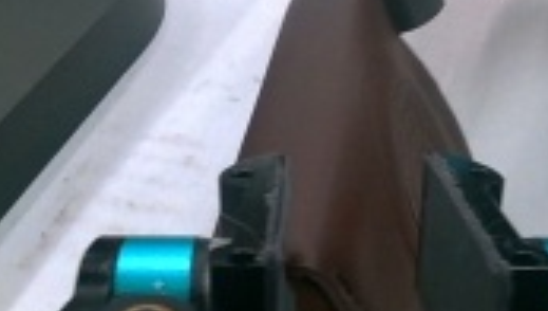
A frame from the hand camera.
How far does the camera sit from the surface at x=375, y=261? A rough figure will do. Write numbers in words. four inches
How far does the camera sit from the surface at x=14, y=20? A rough figure will do. Write numbers in words. twelve inches
How far does the camera sit from the surface at x=112, y=14? A rough figure will do. Write numbers in words. ten inches
How far does the camera sit from the surface at x=201, y=303? A rough figure will do. Write numbers in words. three inches
How far does the camera sit from the surface at x=381, y=204? A rough figure will do. Write numbers in words. five inches
